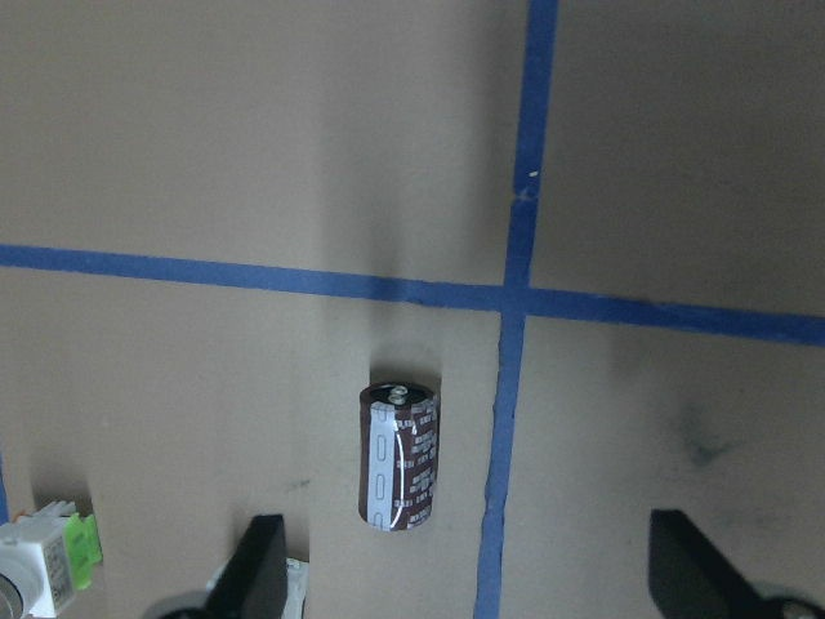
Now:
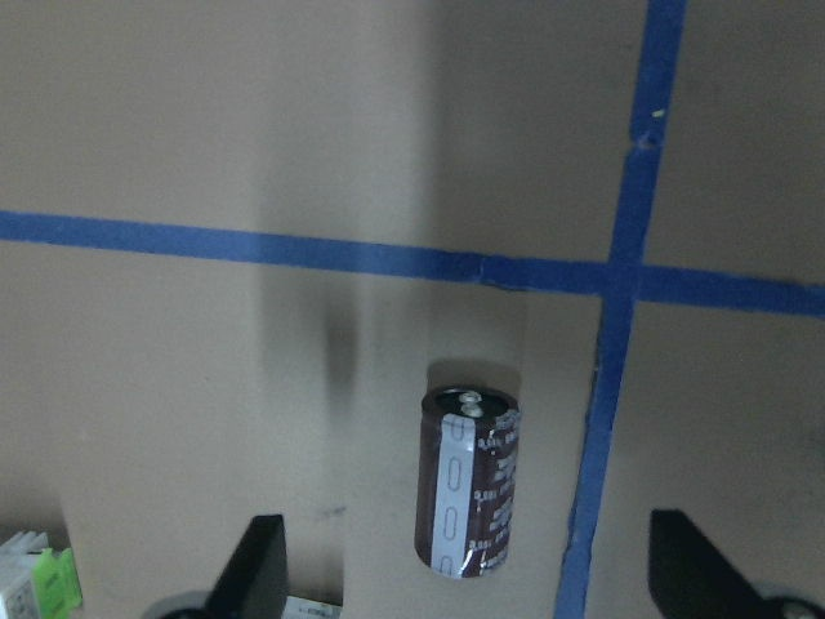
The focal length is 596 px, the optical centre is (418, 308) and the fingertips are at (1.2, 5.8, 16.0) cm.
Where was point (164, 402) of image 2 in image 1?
[167, 396]
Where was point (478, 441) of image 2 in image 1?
[398, 422]
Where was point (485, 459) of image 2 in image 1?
[404, 436]
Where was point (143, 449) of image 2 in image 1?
[151, 433]
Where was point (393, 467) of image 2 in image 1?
[346, 447]
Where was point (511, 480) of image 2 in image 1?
[429, 453]
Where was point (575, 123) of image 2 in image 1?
[473, 181]
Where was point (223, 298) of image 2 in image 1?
[213, 314]
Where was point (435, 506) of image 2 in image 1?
[368, 473]
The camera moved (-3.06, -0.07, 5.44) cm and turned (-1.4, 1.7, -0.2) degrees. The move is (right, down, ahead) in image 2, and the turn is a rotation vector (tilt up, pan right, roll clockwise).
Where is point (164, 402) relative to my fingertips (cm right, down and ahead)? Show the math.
In image 1: (167, 396)
Lens distortion: small
With the camera's turn undone = (167, 396) rotated by (1.4, -1.7, 0.2) degrees = (146, 381)
Shift in y = 381 − 402 = -21 px
Pixels from centre = 381 − 308 = 73 px
Depth = (focal length × move down − pixels from centre × move ahead) / shift = (596 × (-0.07) − 73 × 5.44) / (-21) = (-41.72 − 397.12) / (-21) = -438.84 / (-21) = 20.9 cm
Right of the camera = (x − centre x) × depth / focal length = (164 − 418) × 20.9 / 596 = -8.9 cm
Down from the camera = (y − centre y) × depth / focal length = (402 − 308) × 20.9 / 596 = 3.3 cm
From the fingertips = (right, down, depth) − fingertips = (-8.9, 3.3, 20.9) − (1.2, 5.8, 16.0) = (-10.1, -2.5, 4.9) cm
Between the fingers? no
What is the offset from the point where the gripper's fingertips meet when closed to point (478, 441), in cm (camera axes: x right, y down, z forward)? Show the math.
In image 1: (398, 422)
Lens distortion: small
With the camera's turn undone = (398, 422) rotated by (1.4, -1.7, 0.2) degrees = (380, 407)
Shift in x = 380 − 478 = -98 px
Pixels from centre = 380 − 418 = -38 px
Depth = (focal length × move right − pixels from centre × move ahead) / shift = (596 × (-3.06) − (-38) × 5.44) / (-98) = (-1823.76 − (-206.72)) / (-98) = -1617.04 / (-98) = 16.5 cm
Right of the camera = (x − centre x) × depth / focal length = (478 − 418) × 16.5 / 596 = 1.7 cm
Down from the camera = (y − centre y) × depth / focal length = (441 − 308) × 16.5 / 596 = 3.7 cm
From the fingertips = (right, down, depth) − fingertips = (1.7, 3.7, 16.5) − (1.2, 5.8, 16.0) = (0.5, -2.1, 0.5) cm
Between the fingers? no
